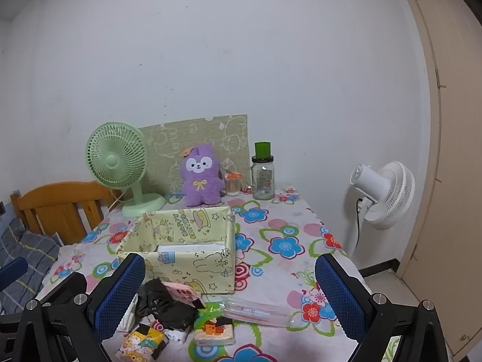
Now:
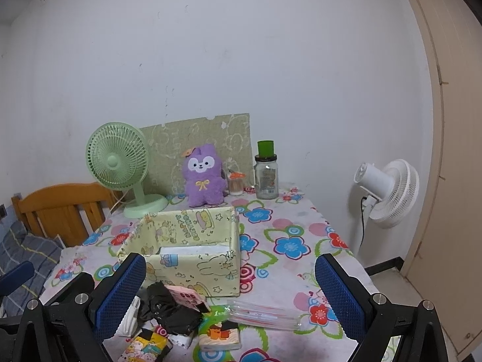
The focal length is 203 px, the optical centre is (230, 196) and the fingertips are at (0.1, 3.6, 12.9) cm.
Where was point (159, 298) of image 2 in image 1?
[156, 293]
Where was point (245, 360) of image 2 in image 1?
[238, 355]
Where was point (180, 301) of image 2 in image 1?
[176, 297]
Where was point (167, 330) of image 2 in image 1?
[163, 325]
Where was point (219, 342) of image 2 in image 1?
[214, 337]
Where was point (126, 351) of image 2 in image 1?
[124, 345]
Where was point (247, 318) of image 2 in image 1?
[241, 314]
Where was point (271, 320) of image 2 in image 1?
[264, 317]
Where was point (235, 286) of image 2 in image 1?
[230, 283]
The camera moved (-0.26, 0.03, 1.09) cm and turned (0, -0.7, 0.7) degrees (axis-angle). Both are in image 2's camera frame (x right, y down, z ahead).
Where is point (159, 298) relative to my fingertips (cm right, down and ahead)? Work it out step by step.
Match in image 1: (156, 293)
Lens distortion: too large to triangulate
Depth ≈ 25.6 cm
Right of the camera ≈ -10.3 cm
Down from the camera ≈ 14.7 cm
From the fingertips = (right, down, depth) − fingertips = (-10.3, 14.7, 25.6) − (0.1, 3.6, 12.9) = (-10.4, 11.1, 12.7) cm
Between the fingers? no
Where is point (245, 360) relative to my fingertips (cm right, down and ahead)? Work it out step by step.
Match in image 1: (238, 355)
Lens distortion: too large to triangulate
Depth ≈ 20.0 cm
Right of the camera ≈ 1.9 cm
Down from the camera ≈ 21.3 cm
From the fingertips = (right, down, depth) − fingertips = (1.9, 21.3, 20.0) − (0.1, 3.6, 12.9) = (1.8, 17.7, 7.1) cm
Between the fingers? no
